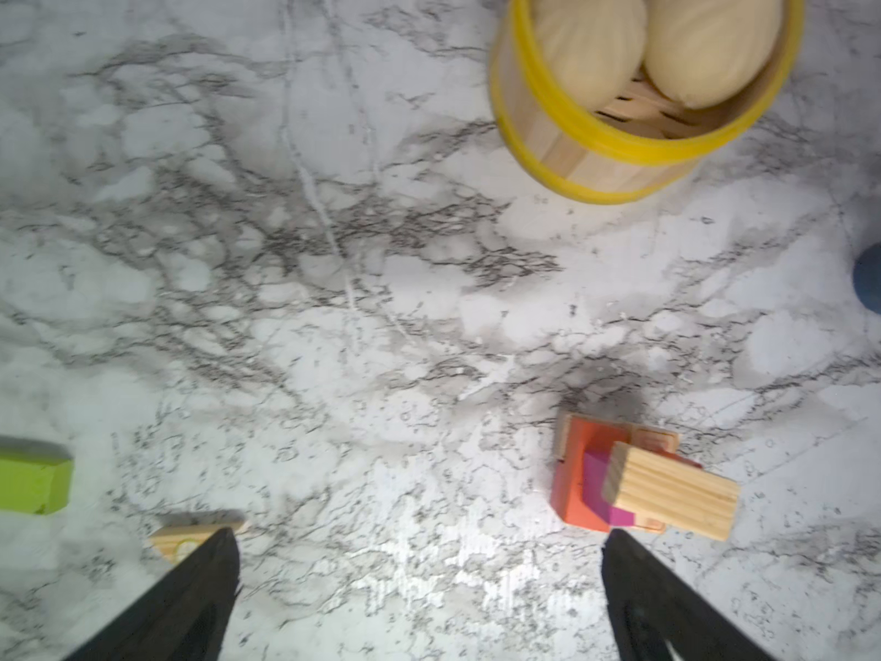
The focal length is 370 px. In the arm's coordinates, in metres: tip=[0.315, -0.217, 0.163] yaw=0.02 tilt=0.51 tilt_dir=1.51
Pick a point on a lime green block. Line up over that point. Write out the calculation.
Lime green block: pixel (14, 480)
Spot straight below the gripper: (401, 430)
Offset right in the image ≈ -0.242 m
Offset up in the image ≈ -0.025 m
Image right, in the arm's axes = (cos(yaw), sin(yaw)) = (cos(0.02), sin(0.02)) = (1.000, 0.020)
Image up, in the arm's axes = (-sin(yaw), cos(yaw)) = (-0.020, 1.000)
Move = offset right · image right + offset up · image up = -0.242 · (1.000, 0.020) + (-0.025) · (-0.020, 1.000) = (-0.241, -0.030) m
Goal = tip + move = (0.315, -0.217) + (-0.241, -0.030) = (0.074, -0.247) m
Distance to move = √((-0.241)² + (-0.030)²) = 0.243 m
Already lined up (within 0.02 m)? 0.243 ≥ 0.02, so no
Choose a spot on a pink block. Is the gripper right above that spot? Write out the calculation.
Pink block: pixel (594, 462)
Spot straight below the gripper: (401, 430)
Offset right in the image ≈ 0.111 m
Offset up in the image ≈ -0.010 m
Image right, in the arm's axes = (cos(yaw), sin(yaw)) = (cos(0.02), sin(0.02)) = (1.000, 0.020)
Image up, in the arm's axes = (-sin(yaw), cos(yaw)) = (-0.020, 1.000)
Move = offset right · image right + offset up · image up = 0.111 · (1.000, 0.020) + (-0.010) · (-0.020, 1.000) = (0.111, -0.008) m
Goal = tip + move = (0.315, -0.217) + (0.111, -0.008) = (0.426, -0.225) m
Distance to move = √(0.111² + (-0.008)²) = 0.111 m
Lined up (within 0.02 m)? 0.111 ≥ 0.02, so no
